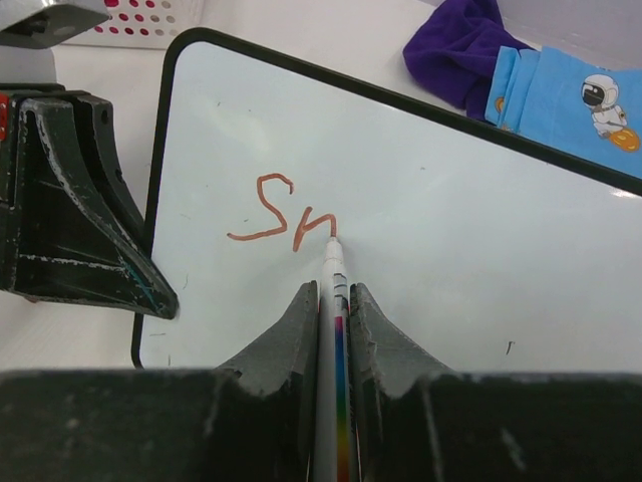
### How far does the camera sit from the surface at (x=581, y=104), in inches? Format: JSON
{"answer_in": 15.6}

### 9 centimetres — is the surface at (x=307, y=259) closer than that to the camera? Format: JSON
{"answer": false}

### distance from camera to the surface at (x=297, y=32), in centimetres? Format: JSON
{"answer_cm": 48.6}

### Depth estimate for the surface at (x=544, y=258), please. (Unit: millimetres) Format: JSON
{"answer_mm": 163}

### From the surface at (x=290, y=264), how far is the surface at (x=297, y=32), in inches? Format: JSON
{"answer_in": 14.6}

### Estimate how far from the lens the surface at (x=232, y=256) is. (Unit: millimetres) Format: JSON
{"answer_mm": 218}

